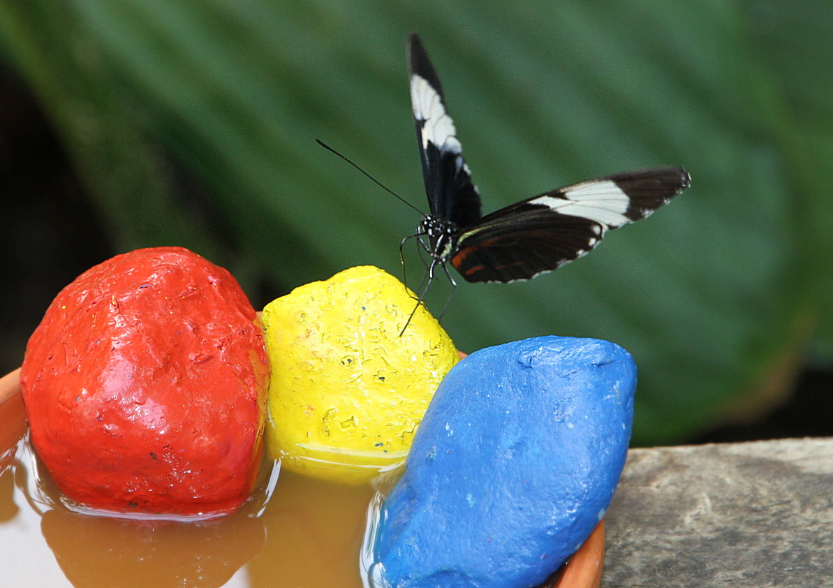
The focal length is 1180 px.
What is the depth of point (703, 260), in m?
0.280
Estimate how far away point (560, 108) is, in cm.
28.2
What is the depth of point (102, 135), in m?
0.290
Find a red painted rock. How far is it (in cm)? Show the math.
Position in the image: (148, 387)
Edges: (141, 250), (158, 512)
Span in pixels = sqrt((158 - 141)^2 + (512 - 250)^2) = 263 px
True span ≈ 4.2 cm
Distance from the camera = focal length * true span / span in pixels = 1180 * 4.2 / 263 = 18.8 cm
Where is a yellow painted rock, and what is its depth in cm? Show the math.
Position in the image: (350, 374)
Edges: (323, 477), (376, 267)
Span in pixels = sqrt((376 - 323)^2 + (477 - 267)^2) = 217 px
True span ≈ 3.7 cm
Distance from the camera = focal length * true span / span in pixels = 1180 * 3.7 / 217 = 20.1 cm
